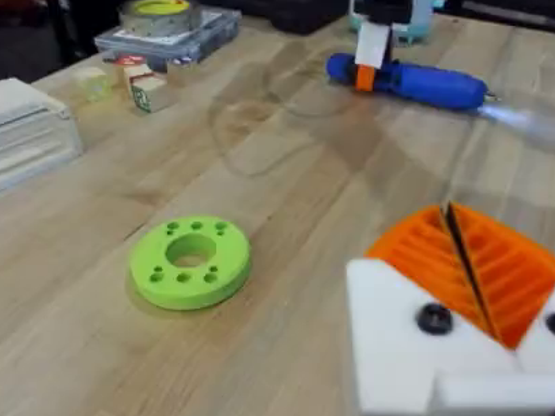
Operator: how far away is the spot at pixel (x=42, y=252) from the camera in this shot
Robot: 42.0 cm
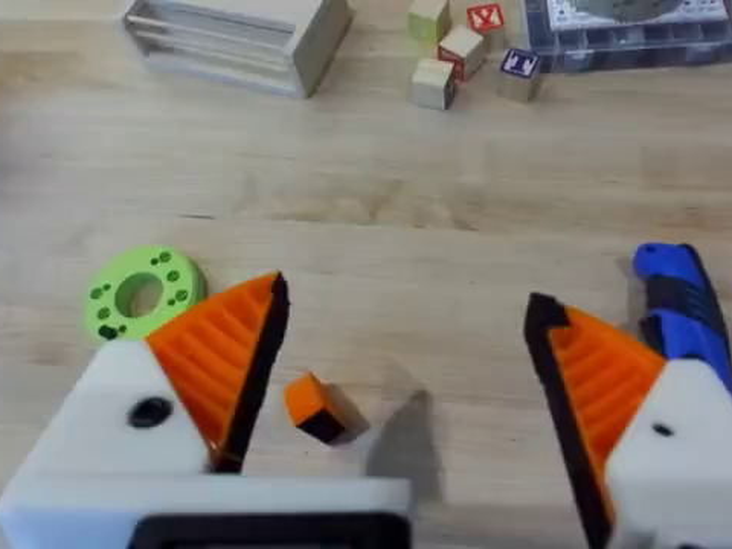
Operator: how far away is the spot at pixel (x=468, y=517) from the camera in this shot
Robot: 35.7 cm
